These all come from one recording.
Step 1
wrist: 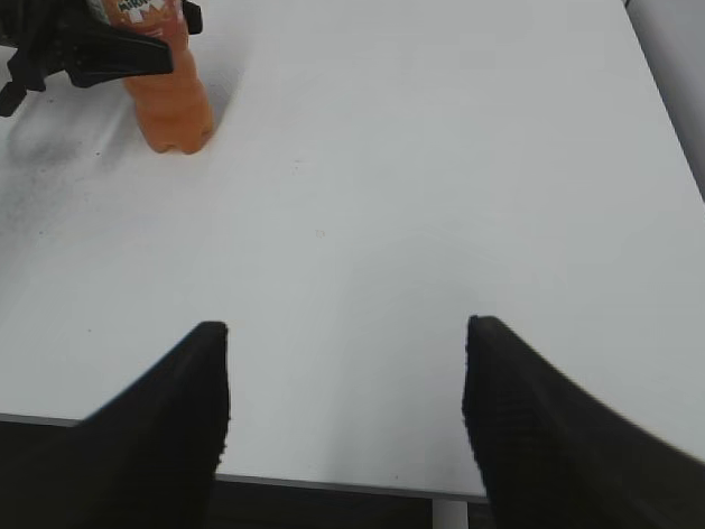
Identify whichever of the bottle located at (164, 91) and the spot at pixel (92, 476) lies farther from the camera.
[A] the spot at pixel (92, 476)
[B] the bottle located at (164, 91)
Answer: B
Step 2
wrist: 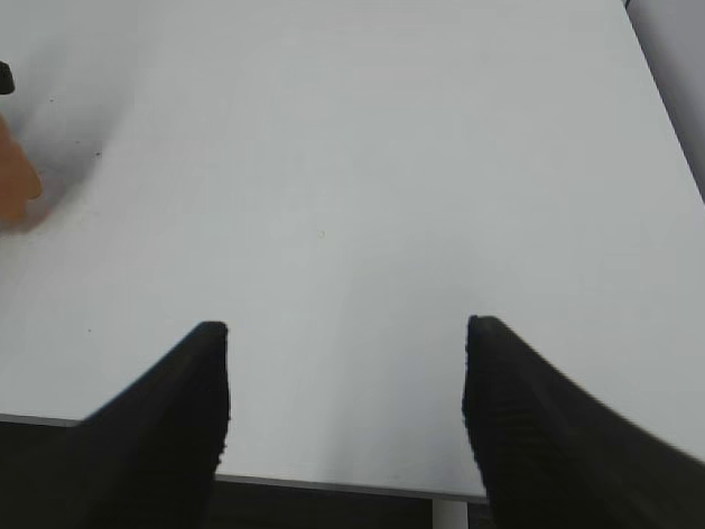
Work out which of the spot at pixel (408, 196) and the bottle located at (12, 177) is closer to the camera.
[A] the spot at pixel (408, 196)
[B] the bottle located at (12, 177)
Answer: B
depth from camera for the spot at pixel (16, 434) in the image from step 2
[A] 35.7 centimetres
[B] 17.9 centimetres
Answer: A
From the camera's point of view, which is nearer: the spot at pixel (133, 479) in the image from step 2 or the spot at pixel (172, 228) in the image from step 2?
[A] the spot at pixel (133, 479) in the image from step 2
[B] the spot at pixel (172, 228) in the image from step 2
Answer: A
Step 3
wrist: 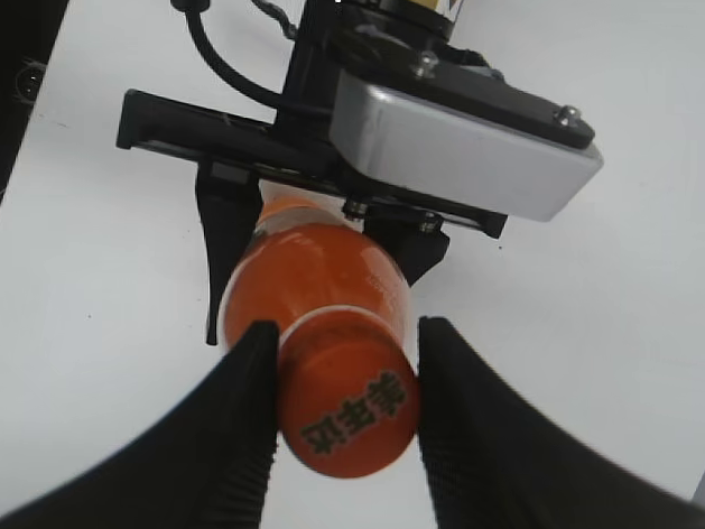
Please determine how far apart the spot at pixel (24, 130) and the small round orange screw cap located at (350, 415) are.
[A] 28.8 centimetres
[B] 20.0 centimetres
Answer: A
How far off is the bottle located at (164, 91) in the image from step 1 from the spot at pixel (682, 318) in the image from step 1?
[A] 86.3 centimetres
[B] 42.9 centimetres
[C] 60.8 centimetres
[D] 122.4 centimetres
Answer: B
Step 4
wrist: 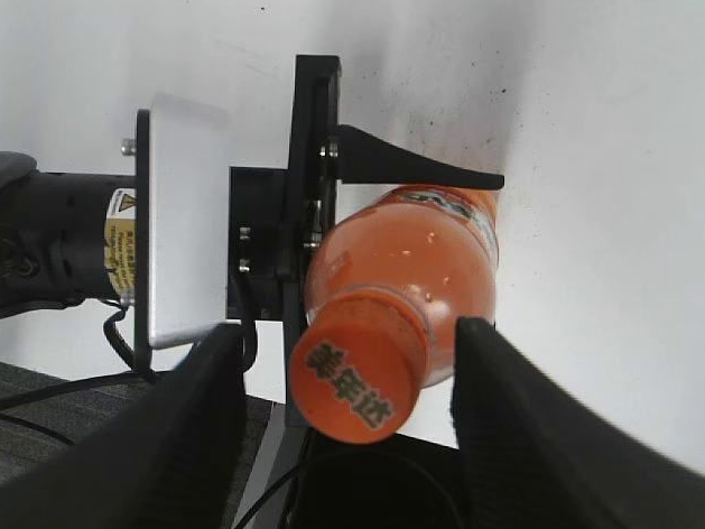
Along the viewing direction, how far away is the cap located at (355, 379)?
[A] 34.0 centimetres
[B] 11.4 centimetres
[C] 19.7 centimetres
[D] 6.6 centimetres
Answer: B
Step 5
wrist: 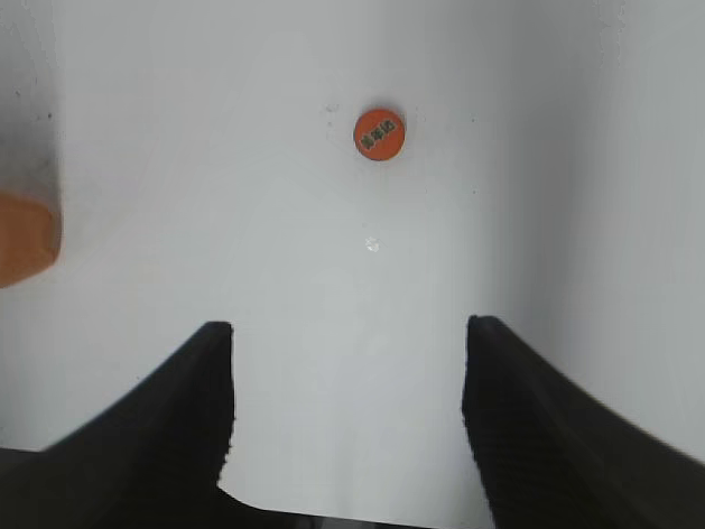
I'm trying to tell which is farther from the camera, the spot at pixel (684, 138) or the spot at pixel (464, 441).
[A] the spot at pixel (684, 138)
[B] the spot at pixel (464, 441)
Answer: B
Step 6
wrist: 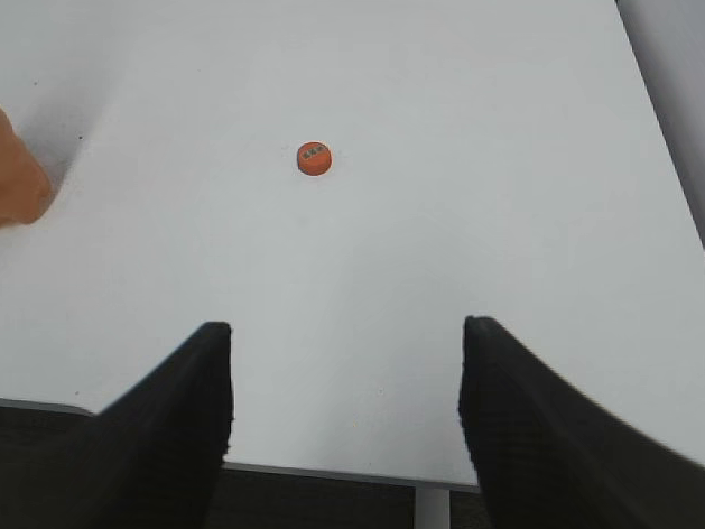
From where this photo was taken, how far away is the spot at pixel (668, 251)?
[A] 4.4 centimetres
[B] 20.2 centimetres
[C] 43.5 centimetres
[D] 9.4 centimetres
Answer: C
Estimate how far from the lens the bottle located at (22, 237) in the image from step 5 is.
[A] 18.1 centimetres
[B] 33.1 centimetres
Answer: B
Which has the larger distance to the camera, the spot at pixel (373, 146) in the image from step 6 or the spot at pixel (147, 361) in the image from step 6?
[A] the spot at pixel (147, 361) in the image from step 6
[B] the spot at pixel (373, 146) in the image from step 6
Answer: B
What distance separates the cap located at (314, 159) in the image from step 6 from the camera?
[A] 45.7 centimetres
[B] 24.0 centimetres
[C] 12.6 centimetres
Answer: A
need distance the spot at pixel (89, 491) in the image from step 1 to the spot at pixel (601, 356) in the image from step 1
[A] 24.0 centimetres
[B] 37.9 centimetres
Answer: B
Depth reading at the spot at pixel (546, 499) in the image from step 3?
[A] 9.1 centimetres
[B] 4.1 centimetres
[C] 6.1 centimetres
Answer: C
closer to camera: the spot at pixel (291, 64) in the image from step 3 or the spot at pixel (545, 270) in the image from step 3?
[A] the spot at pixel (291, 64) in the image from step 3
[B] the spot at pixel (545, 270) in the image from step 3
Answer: A
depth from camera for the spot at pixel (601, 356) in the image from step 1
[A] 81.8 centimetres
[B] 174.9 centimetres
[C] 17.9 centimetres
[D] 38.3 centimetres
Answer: D
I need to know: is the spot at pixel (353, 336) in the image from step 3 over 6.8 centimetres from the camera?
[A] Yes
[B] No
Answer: A
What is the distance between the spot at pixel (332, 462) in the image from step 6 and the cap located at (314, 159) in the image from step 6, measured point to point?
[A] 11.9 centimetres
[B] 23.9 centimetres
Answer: B
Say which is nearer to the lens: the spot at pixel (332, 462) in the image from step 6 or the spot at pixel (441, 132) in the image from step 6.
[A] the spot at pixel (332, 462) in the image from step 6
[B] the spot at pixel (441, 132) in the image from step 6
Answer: A
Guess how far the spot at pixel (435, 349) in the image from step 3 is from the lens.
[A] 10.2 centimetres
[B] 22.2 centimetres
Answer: A
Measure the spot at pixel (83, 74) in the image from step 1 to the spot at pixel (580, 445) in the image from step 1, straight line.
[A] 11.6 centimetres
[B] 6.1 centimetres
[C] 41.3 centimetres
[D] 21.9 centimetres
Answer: C
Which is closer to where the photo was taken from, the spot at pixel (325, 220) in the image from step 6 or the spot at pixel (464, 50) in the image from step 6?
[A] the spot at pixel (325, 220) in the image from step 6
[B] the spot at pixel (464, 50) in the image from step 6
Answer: A
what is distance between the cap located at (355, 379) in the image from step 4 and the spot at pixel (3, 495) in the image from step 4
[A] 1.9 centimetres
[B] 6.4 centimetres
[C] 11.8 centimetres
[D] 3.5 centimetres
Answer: B
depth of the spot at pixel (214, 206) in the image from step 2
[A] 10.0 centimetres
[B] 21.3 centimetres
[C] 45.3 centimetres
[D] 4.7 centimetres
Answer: C
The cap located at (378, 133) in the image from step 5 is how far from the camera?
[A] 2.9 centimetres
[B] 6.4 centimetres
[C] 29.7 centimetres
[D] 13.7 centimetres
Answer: C
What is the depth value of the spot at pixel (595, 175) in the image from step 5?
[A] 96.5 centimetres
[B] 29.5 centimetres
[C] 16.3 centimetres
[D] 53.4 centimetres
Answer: B
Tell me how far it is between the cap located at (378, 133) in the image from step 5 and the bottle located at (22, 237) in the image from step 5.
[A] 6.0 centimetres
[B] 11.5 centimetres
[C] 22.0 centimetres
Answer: C
